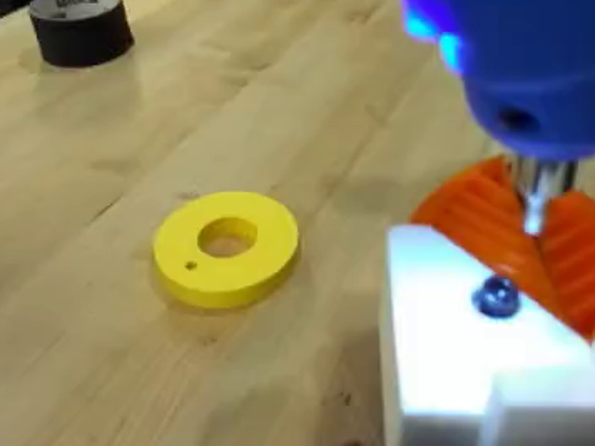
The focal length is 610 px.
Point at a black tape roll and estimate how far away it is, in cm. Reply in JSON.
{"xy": [81, 12], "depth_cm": 59.4}
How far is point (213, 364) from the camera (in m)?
0.327
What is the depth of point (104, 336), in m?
0.340
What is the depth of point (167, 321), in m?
0.349
